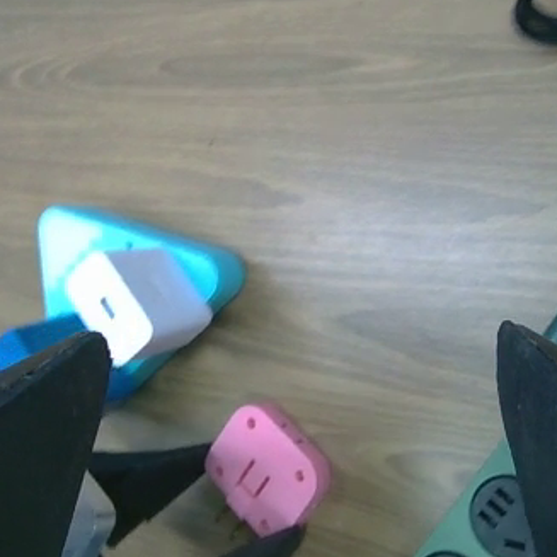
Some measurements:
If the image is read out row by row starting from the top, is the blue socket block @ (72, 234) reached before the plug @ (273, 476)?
yes
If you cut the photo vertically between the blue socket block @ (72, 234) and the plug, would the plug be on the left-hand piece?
no
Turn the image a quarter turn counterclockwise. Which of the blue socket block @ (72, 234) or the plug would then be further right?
the plug
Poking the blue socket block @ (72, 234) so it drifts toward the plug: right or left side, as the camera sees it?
left
